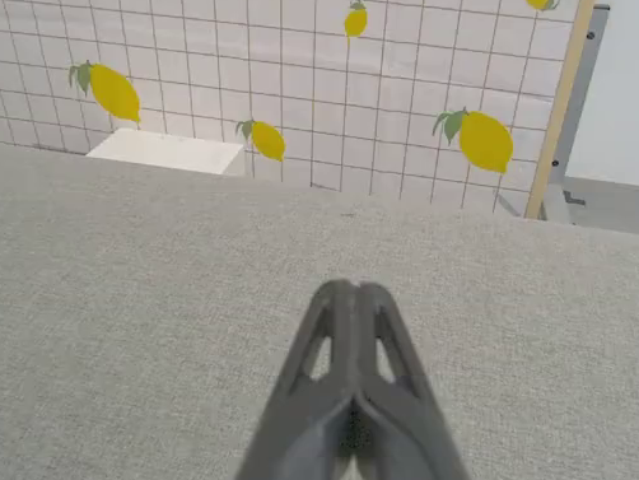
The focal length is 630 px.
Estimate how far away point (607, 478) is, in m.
0.258
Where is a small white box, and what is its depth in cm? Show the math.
Position in the image: (224, 152)
Edge pixels: (104, 142), (248, 161)
Size in the image = sqrt((248 - 104)^2 + (161 - 142)^2) = 145 px
True size ≈ 23.8 cm
Depth = focal length * true size / size in the image = 630 * 23.8 / 145 = 103.4 cm
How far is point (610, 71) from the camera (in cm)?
101.3
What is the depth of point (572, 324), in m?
0.342
